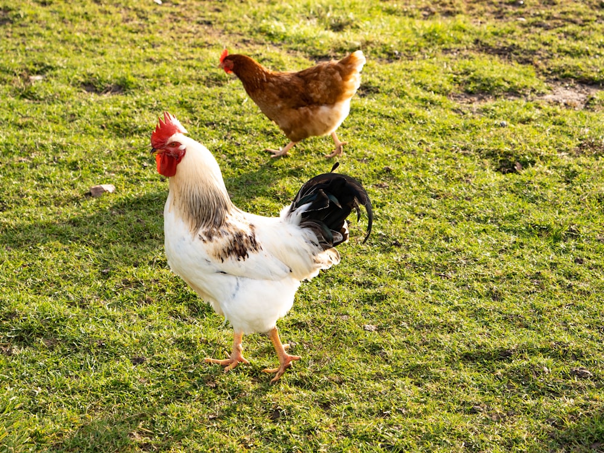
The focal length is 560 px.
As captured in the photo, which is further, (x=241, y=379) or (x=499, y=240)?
(x=499, y=240)

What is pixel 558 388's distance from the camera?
13.9ft

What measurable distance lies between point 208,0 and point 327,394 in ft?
28.7

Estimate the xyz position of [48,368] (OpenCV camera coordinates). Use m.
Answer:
(-1.91, 1.07, 4.25)

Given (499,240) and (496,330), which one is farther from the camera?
(499,240)

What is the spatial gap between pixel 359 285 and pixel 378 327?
552mm

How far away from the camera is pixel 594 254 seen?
552cm

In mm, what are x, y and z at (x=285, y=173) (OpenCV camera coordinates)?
(-196, -632, 6672)

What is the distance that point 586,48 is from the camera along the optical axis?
9.29m

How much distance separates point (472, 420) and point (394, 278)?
1587 millimetres

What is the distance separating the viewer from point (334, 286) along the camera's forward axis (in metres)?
5.20

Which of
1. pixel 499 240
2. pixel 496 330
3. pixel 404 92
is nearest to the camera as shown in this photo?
pixel 496 330

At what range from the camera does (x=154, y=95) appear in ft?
25.4

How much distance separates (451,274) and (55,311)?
11.6ft

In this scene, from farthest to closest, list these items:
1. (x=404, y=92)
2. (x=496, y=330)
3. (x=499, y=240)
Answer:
(x=404, y=92) → (x=499, y=240) → (x=496, y=330)

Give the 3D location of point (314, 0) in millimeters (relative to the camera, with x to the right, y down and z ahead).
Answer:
(233, -4254, 10641)

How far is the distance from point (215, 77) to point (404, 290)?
4762mm

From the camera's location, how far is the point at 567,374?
4.35 metres

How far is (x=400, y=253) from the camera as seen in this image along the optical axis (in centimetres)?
556

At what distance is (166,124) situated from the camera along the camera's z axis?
13.1 ft

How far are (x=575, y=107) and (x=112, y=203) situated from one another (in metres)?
6.35

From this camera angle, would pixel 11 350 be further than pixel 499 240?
No

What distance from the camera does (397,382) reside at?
14.1 ft
